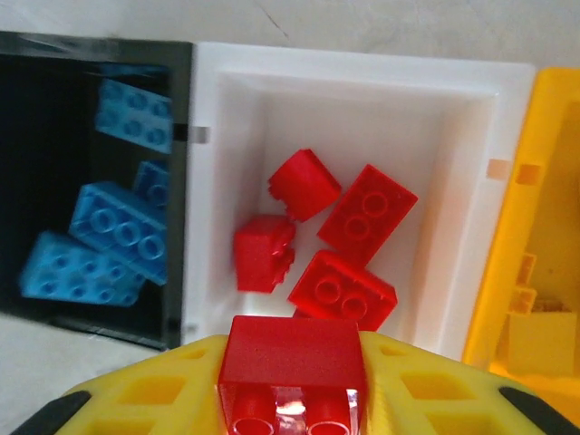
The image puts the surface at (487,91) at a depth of 12.1 centimetres.
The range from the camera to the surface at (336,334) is 8.2 centimetres.
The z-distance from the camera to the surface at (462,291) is 13.6 centimetres.
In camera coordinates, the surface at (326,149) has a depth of 20.7 centimetres.
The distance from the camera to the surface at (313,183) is 18.6 centimetres.
